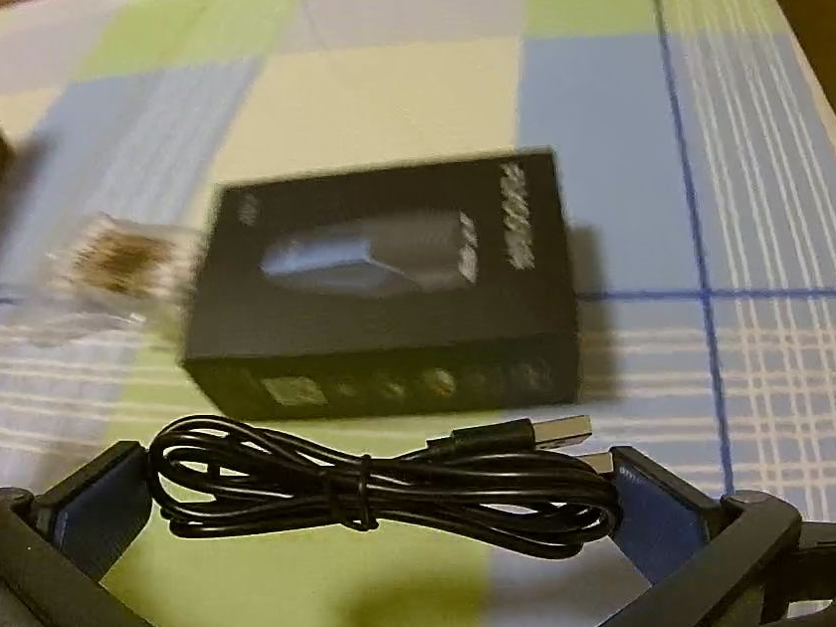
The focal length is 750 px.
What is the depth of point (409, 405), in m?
0.24
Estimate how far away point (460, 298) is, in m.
0.22
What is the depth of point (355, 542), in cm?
22.2
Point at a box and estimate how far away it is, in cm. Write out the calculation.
Pixel: (402, 290)
Opposite edges: (189, 317), (570, 274)
Apparent size = sqrt((570 - 189)**2 + (317 - 274)**2) = 383 px
Real size ~ 12.2 cm
Depth = focal length * real size / apparent size = 750 * 12.2 / 383 = 23.9 cm
